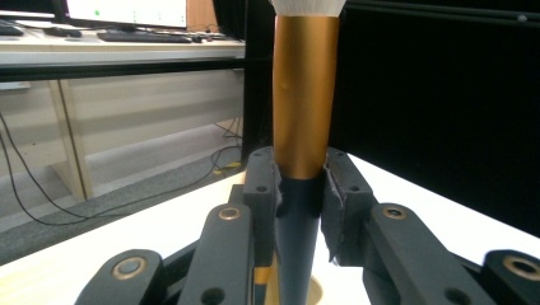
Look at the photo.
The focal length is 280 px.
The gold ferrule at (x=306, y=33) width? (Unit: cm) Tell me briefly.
The real width of the gold ferrule at (x=306, y=33) is roughly 1.8 cm.
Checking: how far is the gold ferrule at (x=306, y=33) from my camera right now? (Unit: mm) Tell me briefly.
The estimated depth of the gold ferrule at (x=306, y=33) from the camera is 76 mm.
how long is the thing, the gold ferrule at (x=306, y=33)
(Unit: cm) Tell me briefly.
The maximum extent of the gold ferrule at (x=306, y=33) is roughly 4.8 cm.
